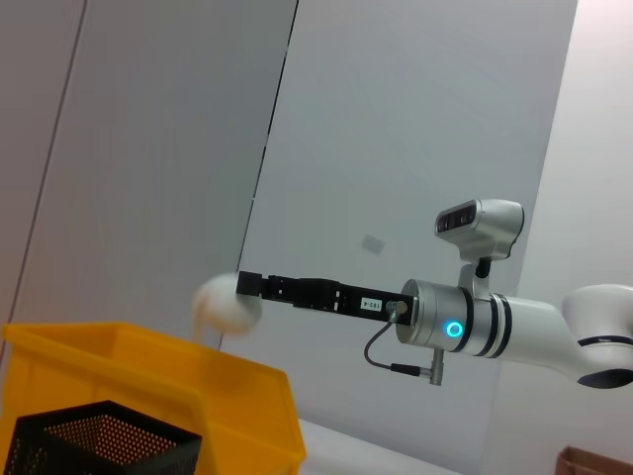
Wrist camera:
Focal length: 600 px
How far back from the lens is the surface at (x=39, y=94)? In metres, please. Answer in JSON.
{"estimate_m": 0.523}
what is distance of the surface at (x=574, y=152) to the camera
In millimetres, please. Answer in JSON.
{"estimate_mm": 2071}
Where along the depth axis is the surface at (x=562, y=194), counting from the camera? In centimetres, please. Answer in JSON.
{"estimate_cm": 209.4}
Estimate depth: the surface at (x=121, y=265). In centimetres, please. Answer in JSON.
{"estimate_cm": 66.9}
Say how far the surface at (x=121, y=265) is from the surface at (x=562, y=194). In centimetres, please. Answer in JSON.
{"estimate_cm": 179.6}
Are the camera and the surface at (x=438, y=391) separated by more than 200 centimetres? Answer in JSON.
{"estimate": false}
